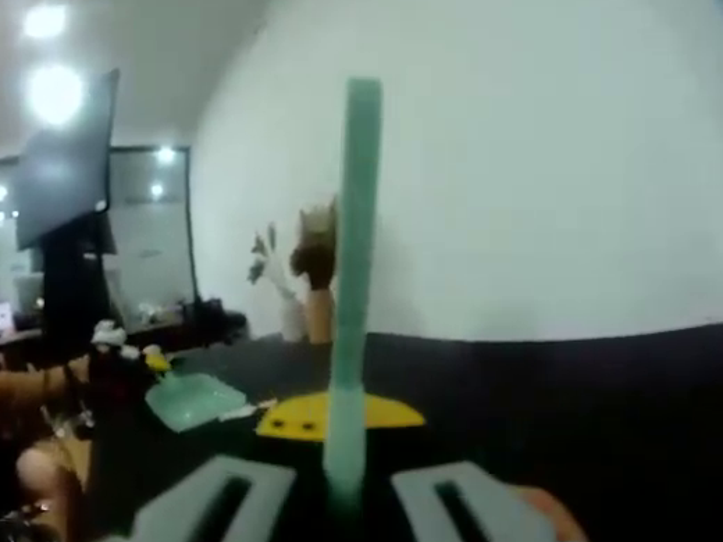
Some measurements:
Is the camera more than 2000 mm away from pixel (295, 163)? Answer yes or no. no
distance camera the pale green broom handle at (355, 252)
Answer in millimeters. 74 mm
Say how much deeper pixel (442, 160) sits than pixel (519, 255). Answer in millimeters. 85 mm
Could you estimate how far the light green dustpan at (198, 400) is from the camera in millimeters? 399 mm
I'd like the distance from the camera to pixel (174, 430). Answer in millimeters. 299 mm
